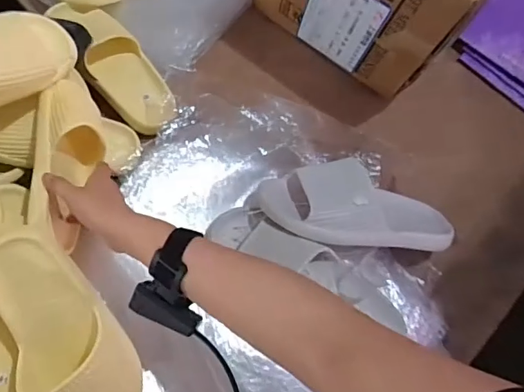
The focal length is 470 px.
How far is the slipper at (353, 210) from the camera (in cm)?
61.2
